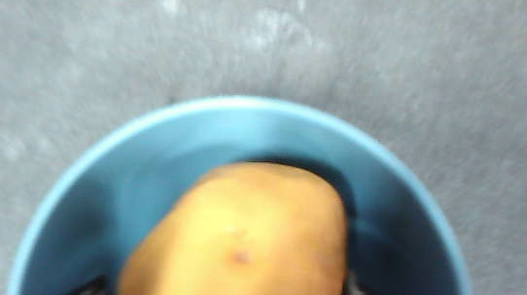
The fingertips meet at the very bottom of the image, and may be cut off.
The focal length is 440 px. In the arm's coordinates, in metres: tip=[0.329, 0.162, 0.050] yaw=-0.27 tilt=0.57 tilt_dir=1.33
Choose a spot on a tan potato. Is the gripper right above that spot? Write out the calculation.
Tan potato: pixel (237, 264)
Spot straight below the gripper: (225, 287)
Error right in the image ≈ 0.003 m
Error up in the image ≈ 0.005 m
Image right, in the arm's axes = (cos(yaw), sin(yaw)) = (cos(-0.27), sin(-0.27)) = (0.964, -0.267)
Image up, in the arm's axes = (-sin(yaw), cos(yaw)) = (0.267, 0.964)
Move = error right · image right + error up · image up = 0.003 · (0.964, -0.267) + 0.005 · (0.267, 0.964) = (0.004, 0.004) m
New position = tip + move = (0.329, 0.162) + (0.004, 0.004) = (0.333, 0.166) m
Distance to move = √(0.004² + 0.004²) = 0.006 m
Lined up (within 0.02 m)? 0.006 < 0.02, so yes
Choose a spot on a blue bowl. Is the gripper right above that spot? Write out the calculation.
Blue bowl: pixel (199, 137)
Spot straight below the gripper: (225, 287)
Error right in the image ≈ -0.009 m
Error up in the image ≈ 0.046 m
Image right, in the arm's axes = (cos(yaw), sin(yaw)) = (cos(-0.27), sin(-0.27)) = (0.964, -0.267)
Image up, in the arm's axes = (-sin(yaw), cos(yaw)) = (0.267, 0.964)
Move = error right · image right + error up · image up = -0.009 · (0.964, -0.267) + 0.046 · (0.267, 0.964) = (0.004, 0.047) m
New position = tip + move = (0.329, 0.162) + (0.004, 0.047) = (0.333, 0.209) m
Distance to move = √(0.004² + 0.047²) = 0.047 m
Lined up (within 0.02 m)? 0.047 ≥ 0.02, so no
